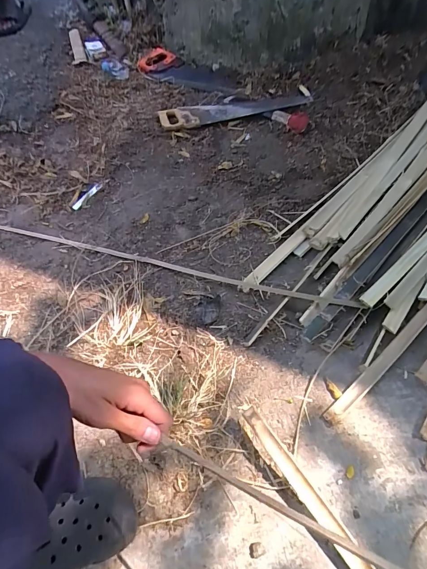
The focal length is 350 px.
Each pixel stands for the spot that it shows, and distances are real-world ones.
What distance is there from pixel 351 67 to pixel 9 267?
4.058 ft

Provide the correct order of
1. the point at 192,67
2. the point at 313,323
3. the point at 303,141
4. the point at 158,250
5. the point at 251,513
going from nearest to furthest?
the point at 251,513 < the point at 313,323 < the point at 158,250 < the point at 303,141 < the point at 192,67

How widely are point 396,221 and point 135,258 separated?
0.642m

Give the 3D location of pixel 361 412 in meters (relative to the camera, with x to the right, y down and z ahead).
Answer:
(0.270, 0.235, 0.632)

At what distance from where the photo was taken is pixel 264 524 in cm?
53.5

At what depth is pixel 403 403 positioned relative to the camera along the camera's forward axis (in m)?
0.641

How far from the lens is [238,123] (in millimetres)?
1193

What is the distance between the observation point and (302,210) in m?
0.950

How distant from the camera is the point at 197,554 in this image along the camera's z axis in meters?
0.523

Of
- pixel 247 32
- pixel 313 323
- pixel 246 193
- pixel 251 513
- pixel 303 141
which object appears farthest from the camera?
pixel 247 32

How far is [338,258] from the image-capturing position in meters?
0.795

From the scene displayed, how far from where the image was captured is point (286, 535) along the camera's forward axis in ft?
1.720

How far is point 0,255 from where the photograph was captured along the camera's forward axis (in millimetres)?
939

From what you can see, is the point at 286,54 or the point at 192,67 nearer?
the point at 286,54

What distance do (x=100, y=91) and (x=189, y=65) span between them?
0.394 m

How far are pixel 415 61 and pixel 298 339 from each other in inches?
42.66

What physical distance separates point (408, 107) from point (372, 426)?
3.183 ft

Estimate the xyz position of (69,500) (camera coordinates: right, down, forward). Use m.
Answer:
(-0.228, 0.341, 0.536)

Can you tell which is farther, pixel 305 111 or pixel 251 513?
pixel 305 111

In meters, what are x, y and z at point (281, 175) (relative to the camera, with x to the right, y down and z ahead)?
(0.202, -0.324, 1.035)

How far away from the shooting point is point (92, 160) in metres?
1.161

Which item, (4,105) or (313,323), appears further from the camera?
(4,105)

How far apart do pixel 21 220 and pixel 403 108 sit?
1207 mm
